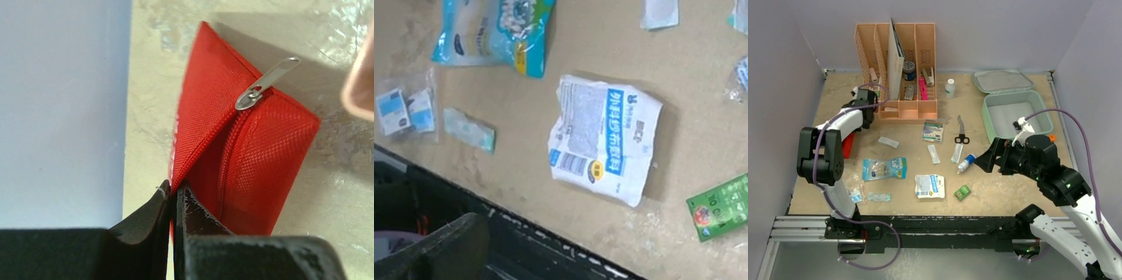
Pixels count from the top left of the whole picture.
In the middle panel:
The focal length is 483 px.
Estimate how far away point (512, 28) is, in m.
0.478
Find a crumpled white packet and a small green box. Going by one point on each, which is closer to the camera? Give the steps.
Crumpled white packet: at (607, 138), depth ≈ 41.0 cm
Small green box: at (727, 206), depth ≈ 35.0 cm
Compare the depths: 35.0 < 41.0
Answer: small green box
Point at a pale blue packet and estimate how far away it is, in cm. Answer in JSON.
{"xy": [494, 23], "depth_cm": 48.6}
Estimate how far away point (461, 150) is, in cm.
55.3
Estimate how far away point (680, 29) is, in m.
0.390
